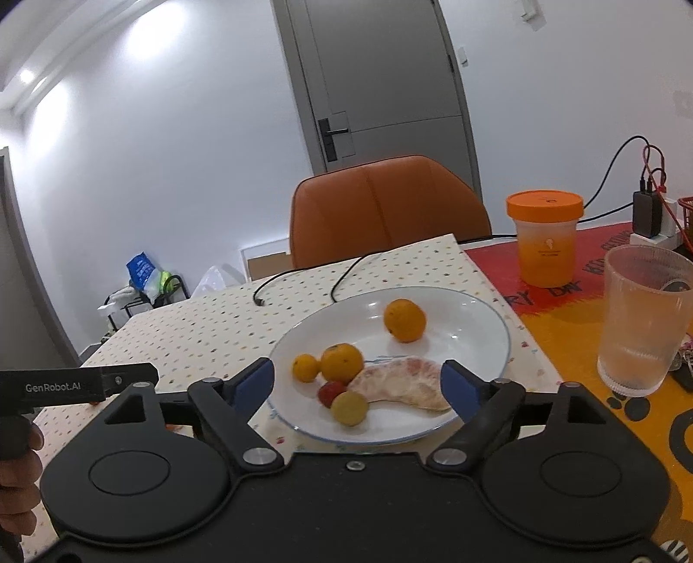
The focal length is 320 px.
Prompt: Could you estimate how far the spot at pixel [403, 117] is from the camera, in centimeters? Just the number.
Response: 152.9

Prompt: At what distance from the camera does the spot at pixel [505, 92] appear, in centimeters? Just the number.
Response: 104.5

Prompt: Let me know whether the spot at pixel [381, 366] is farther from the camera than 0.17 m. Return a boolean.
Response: True

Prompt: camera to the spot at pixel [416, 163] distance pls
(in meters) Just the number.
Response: 0.751

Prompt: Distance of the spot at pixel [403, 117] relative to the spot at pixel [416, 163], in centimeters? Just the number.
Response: 98.2

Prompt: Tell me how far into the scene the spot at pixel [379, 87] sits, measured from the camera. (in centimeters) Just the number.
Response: 146.6

